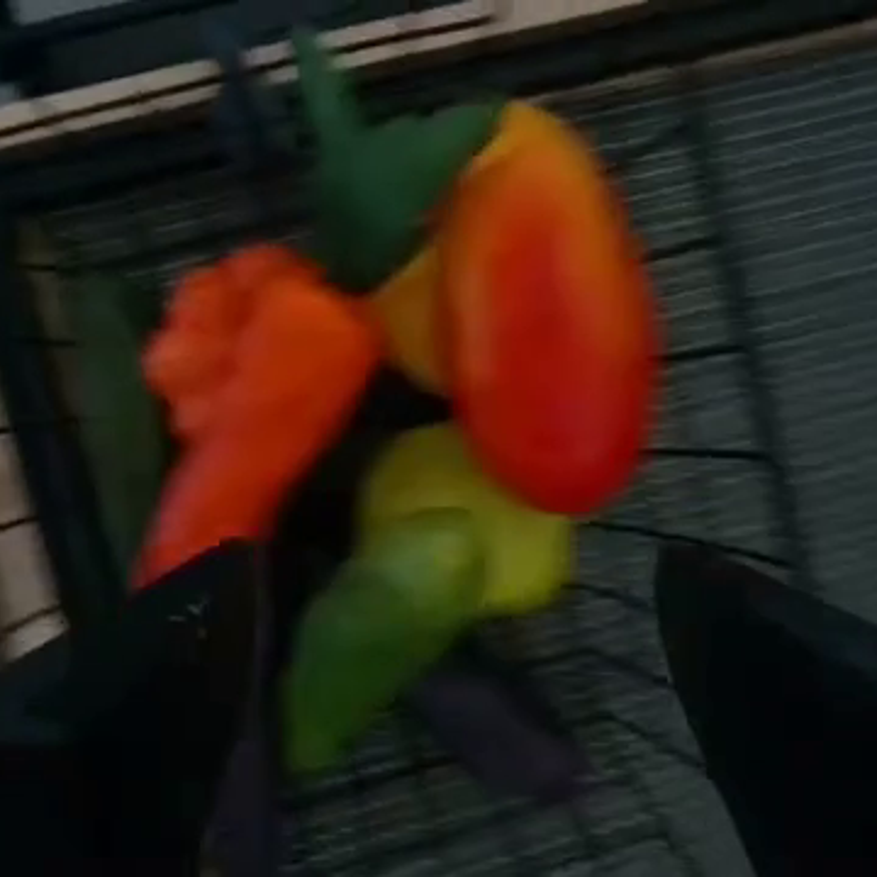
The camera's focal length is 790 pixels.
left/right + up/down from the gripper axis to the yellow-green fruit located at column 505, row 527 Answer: right 2.2 cm, then down 5.3 cm
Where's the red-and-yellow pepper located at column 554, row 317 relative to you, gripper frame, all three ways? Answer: right 2.9 cm, then up 1.7 cm, then forward 10.4 cm
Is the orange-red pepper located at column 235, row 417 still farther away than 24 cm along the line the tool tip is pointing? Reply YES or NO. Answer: NO
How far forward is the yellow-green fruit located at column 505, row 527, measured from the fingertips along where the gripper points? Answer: 12.7 cm
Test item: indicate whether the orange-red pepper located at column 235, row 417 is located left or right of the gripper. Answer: left
